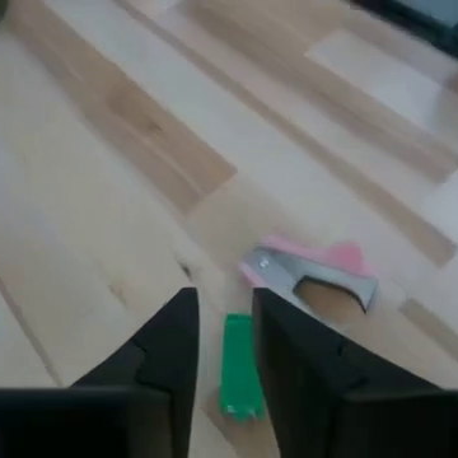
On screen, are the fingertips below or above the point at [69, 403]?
In the picture, the fingertips are above the point at [69, 403].
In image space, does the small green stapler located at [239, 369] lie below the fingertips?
Yes.
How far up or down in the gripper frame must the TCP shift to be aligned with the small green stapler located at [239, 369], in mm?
It's 47 millimetres down in the gripper's frame.
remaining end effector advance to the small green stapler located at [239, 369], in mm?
Something like 33 millimetres.
